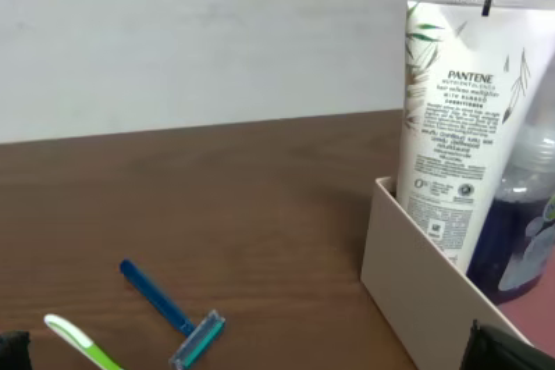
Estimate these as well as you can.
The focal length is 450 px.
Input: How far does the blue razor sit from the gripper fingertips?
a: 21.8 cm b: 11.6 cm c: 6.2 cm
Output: a
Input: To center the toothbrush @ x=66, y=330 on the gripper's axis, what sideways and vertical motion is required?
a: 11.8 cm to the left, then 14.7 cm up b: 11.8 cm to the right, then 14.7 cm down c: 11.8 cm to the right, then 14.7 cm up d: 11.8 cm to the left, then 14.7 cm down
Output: d
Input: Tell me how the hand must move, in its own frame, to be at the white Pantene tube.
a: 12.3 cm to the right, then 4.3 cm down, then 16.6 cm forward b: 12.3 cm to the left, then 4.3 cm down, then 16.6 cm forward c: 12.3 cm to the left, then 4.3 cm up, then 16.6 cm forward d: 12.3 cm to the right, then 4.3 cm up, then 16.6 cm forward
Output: d
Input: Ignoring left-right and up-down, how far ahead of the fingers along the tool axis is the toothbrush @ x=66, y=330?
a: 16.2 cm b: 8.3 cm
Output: a
